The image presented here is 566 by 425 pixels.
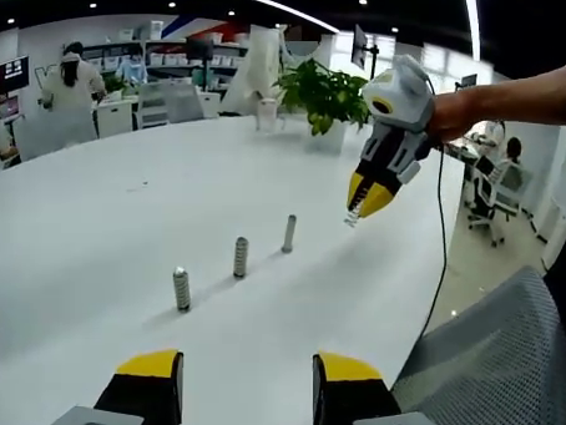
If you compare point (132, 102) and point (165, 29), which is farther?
point (165, 29)

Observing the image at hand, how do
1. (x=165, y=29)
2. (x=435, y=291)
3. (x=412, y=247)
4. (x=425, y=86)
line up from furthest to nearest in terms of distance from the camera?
(x=165, y=29) > (x=412, y=247) > (x=435, y=291) > (x=425, y=86)

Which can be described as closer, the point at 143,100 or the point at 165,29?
the point at 143,100

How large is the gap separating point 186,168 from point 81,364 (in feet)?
1.773

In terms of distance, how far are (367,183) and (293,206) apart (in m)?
0.222

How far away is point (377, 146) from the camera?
324 millimetres

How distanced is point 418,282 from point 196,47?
432.4cm

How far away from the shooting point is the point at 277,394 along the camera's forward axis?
0.199m

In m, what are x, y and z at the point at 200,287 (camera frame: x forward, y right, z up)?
(0.302, -0.101, -0.091)

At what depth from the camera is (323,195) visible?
0.598 meters

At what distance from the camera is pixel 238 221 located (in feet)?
1.470

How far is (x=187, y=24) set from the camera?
4570 mm

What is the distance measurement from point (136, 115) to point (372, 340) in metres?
3.121

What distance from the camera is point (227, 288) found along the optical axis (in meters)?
0.308

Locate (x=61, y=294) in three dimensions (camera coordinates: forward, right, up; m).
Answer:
(0.236, -0.280, -0.100)

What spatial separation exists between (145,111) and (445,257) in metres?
3.083

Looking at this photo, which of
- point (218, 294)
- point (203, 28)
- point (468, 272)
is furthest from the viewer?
point (203, 28)

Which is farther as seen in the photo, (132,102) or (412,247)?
(132,102)

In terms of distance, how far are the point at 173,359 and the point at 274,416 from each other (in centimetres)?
15.6

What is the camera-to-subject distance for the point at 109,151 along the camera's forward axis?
0.739m

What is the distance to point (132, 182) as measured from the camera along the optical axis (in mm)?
537

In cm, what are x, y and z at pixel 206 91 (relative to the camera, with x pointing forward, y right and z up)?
(384.3, -118.6, 199.3)

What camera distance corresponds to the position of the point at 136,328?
230 mm
